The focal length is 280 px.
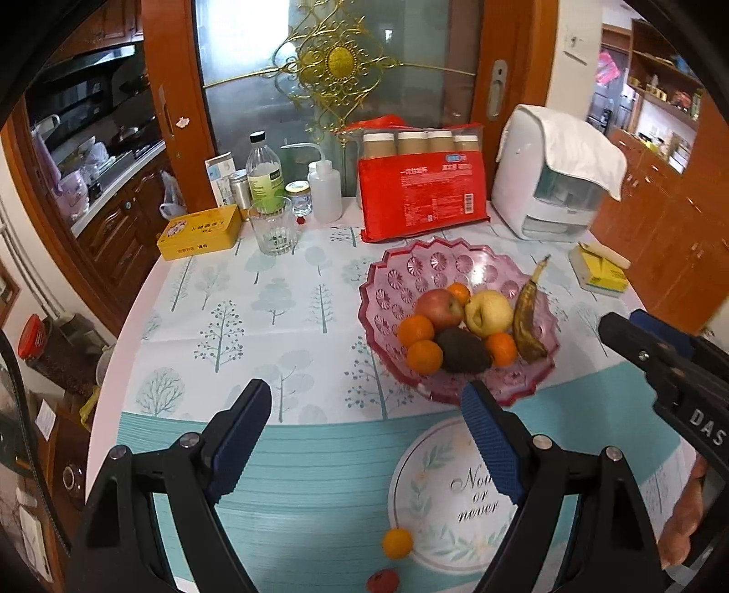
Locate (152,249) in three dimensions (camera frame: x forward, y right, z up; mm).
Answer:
(1290, -1241, 351)

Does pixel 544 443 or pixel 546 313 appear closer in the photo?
pixel 544 443

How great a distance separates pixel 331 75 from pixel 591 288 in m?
0.701

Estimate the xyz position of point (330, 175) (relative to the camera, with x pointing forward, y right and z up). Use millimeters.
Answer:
(497, -62, 259)

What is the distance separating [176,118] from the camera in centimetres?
41.3

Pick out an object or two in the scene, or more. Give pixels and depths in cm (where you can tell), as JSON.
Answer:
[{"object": "browned banana", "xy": [527, 319], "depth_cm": 33.0}, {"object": "teal printed tablecloth", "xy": [318, 456], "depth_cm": 29.0}, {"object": "dark avocado", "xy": [463, 350], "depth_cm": 31.4}, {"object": "small red fruit", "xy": [382, 581]}, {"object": "yellow pear", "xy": [489, 313], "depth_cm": 34.1}, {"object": "red apple", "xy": [438, 309], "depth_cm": 35.1}]

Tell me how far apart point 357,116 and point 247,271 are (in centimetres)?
40.7

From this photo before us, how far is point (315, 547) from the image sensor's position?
220 millimetres

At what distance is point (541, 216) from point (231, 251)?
0.643 m

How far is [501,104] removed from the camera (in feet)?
1.524

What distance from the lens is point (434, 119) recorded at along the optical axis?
1.756ft

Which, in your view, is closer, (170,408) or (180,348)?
(170,408)

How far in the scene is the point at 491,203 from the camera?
0.633 m

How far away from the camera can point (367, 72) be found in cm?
42.7

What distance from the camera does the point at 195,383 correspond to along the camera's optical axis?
1.111 ft

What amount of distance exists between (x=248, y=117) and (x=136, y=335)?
0.510m

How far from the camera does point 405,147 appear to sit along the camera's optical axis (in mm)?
437

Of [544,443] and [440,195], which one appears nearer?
[544,443]
